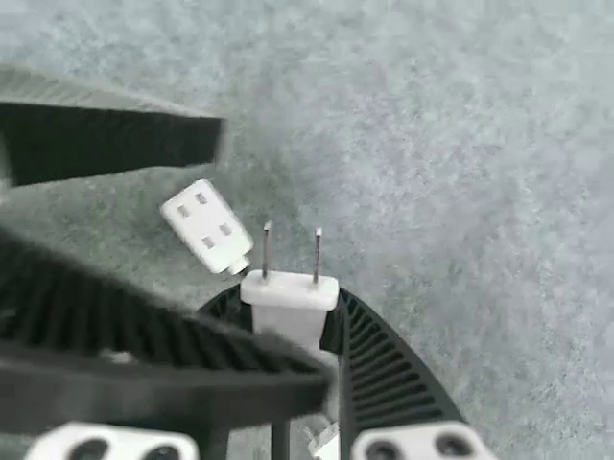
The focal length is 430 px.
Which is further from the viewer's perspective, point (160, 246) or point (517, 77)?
point (517, 77)

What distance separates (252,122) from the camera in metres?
0.272

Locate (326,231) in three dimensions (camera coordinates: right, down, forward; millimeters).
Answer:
(16, 4, 283)

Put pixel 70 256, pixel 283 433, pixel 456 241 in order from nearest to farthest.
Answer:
1. pixel 283 433
2. pixel 70 256
3. pixel 456 241

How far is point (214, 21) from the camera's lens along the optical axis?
26.7 cm

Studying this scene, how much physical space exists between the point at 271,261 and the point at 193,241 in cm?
5.1

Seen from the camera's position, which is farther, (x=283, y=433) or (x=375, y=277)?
(x=375, y=277)

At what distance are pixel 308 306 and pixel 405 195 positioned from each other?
0.612 feet

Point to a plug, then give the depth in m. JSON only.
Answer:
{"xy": [289, 290], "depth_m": 0.128}

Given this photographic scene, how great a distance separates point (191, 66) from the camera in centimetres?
26.4

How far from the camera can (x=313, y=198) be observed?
281mm

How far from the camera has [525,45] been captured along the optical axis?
1.024 ft

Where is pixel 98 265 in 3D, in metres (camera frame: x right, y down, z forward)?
(-0.119, 0.023, 0.254)

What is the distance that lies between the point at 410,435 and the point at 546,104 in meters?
0.314

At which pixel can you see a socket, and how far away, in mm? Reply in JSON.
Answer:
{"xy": [206, 229], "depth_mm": 252}

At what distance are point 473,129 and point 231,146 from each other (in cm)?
16.8

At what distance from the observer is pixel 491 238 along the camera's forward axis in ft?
1.013

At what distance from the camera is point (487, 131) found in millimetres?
307

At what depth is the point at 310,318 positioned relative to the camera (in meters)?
0.127
